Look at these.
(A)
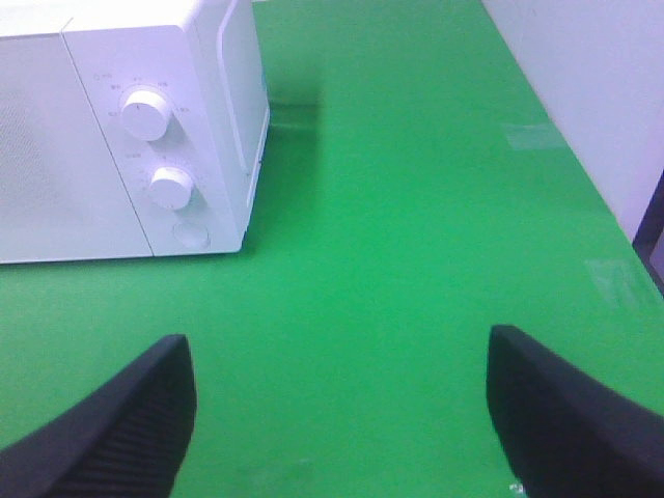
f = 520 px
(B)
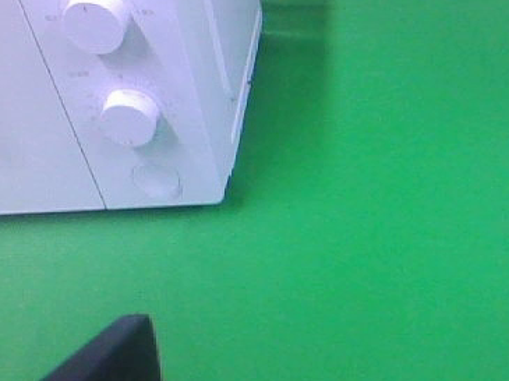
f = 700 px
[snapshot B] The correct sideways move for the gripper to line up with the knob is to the left.
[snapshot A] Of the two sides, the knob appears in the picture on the left.
